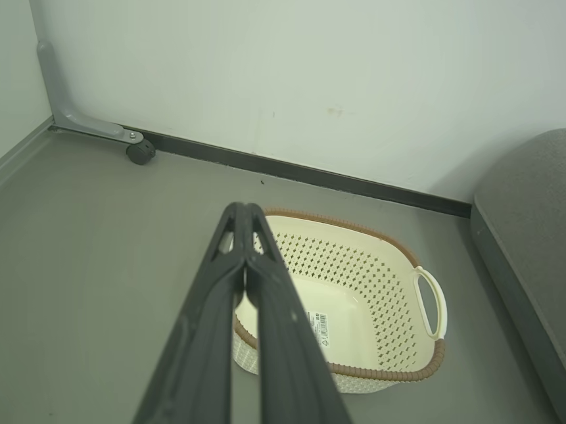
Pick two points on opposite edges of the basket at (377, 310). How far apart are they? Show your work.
Physical size ≈ 24.5 cm
Endpoints: (340, 221), (406, 381)
Size in the image = √((406 − 340)² + (381 − 221)²) = 173 px
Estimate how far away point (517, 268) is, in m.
0.568
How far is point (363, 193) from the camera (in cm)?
81.6
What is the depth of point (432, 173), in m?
0.754
